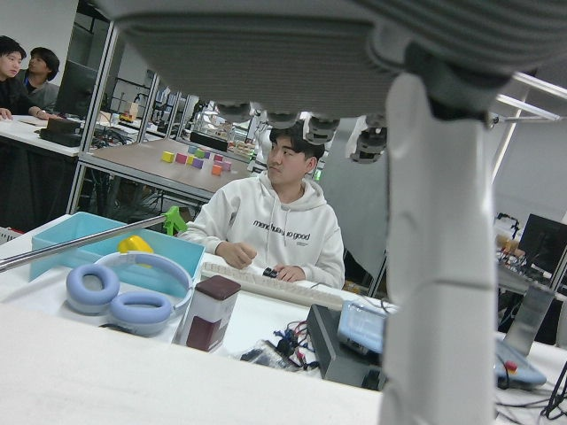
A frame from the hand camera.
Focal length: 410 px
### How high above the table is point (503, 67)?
35.7 centimeters

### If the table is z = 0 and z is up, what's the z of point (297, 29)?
35.5 centimeters

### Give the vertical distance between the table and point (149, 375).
0.0 centimeters

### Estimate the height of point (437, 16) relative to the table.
36.0 centimeters

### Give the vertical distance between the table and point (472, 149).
34.2 centimeters

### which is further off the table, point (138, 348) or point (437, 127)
Point (437, 127)

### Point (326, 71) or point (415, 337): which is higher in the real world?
Point (326, 71)

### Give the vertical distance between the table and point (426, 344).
30.6 centimeters

